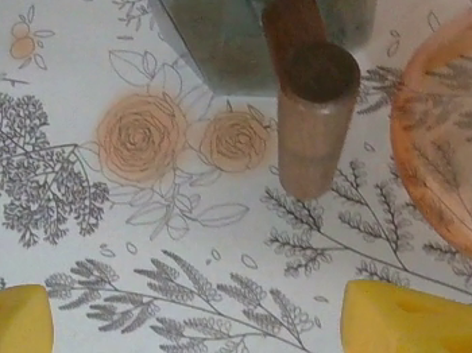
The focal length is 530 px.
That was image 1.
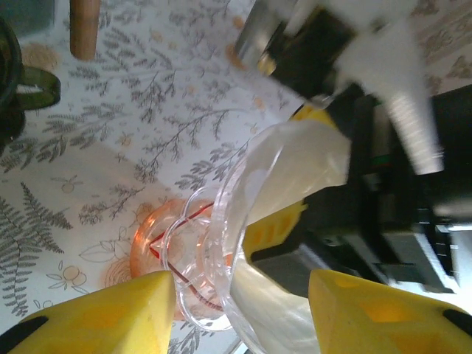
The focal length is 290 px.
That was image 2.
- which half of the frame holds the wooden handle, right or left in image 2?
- left
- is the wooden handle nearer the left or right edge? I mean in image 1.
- right
